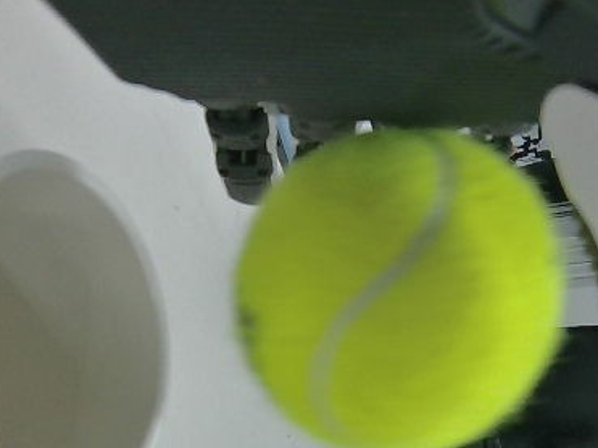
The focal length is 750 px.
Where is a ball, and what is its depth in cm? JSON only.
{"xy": [403, 290], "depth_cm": 10.7}
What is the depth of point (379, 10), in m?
0.079
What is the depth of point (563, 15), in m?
0.074
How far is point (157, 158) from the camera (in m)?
0.434
